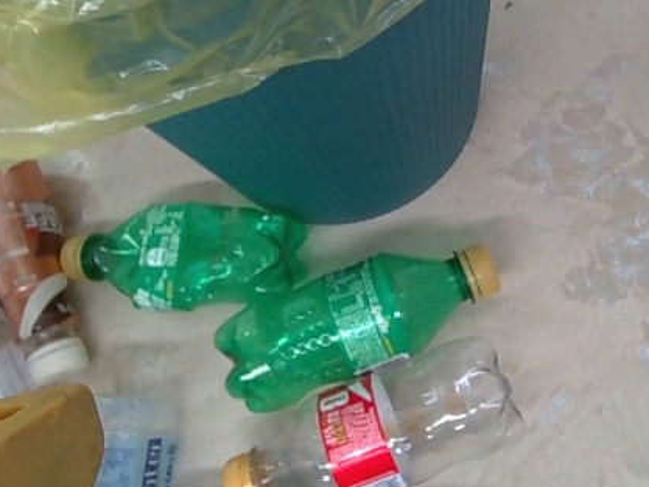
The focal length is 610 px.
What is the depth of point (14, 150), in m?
0.203
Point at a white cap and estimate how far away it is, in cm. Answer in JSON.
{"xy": [63, 358], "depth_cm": 37.3}
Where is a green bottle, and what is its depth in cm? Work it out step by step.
Position in the image: (366, 315)
Endpoints: (233, 369), (492, 264)
Size in pixels = √((492 − 233)² + (369 − 264)²) = 279 px
True size ≈ 15.3 cm
Distance = focal length × true size / size in pixels = 610 × 15.3 / 279 = 33.5 cm
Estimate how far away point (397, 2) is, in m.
0.187
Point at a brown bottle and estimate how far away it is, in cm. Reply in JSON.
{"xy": [3, 215], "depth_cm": 38.2}
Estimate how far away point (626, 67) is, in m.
0.420
